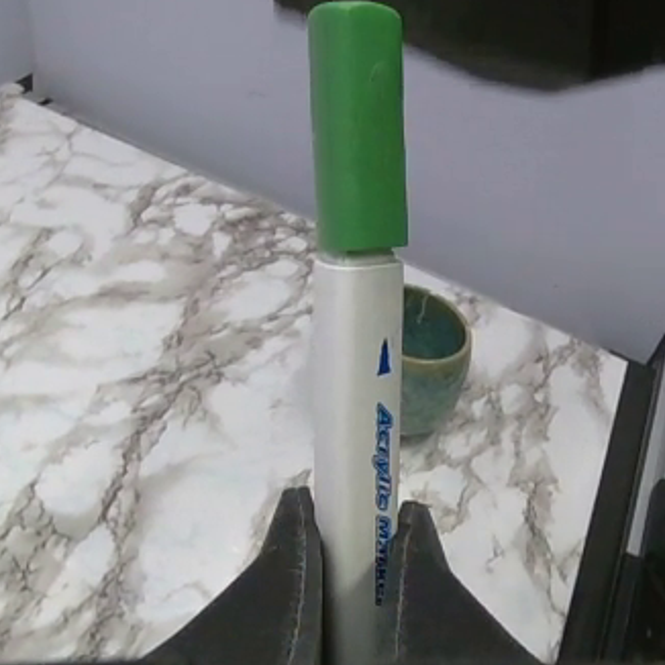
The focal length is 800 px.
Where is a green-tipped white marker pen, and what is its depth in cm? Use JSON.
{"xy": [355, 41], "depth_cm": 9.6}
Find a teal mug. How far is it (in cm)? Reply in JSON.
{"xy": [437, 337], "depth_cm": 62.7}
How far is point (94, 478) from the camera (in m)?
0.526
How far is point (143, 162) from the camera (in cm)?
80.0
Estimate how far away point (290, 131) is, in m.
0.818
